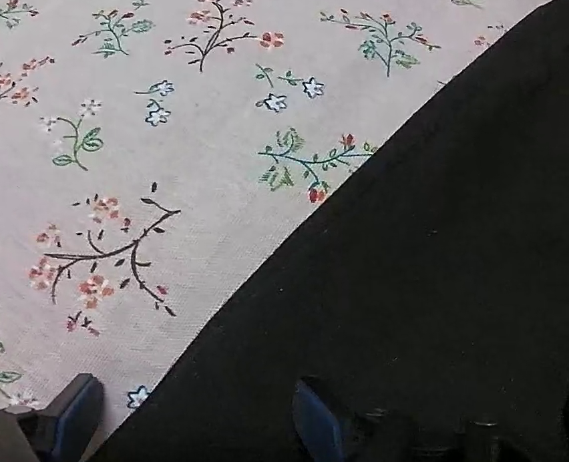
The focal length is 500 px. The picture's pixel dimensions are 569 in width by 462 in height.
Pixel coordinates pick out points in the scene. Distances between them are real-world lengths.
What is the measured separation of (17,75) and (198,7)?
0.270 ft

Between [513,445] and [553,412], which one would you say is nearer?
[513,445]

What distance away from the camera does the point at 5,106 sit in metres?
0.172

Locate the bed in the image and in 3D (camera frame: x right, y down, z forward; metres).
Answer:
(89, 42), at (-0.079, -0.081, 0.185)

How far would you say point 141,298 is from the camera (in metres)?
0.143

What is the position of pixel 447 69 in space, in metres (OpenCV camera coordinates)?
(0.069, -0.066, 0.188)

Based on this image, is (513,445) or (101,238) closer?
(513,445)

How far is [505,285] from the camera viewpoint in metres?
0.143

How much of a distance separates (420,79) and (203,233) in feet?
0.346

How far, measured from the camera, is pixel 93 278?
0.475 ft

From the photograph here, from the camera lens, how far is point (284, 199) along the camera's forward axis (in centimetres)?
15.9

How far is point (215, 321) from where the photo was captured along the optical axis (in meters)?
0.141

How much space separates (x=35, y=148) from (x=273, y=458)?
13.6 cm

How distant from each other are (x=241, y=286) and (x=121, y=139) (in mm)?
70

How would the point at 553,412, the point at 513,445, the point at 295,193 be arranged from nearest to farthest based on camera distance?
the point at 513,445 < the point at 553,412 < the point at 295,193

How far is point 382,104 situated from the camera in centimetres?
17.7

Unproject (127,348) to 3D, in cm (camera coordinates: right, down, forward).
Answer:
(-4.6, 3.5, 13.6)

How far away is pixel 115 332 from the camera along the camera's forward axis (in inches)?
5.44
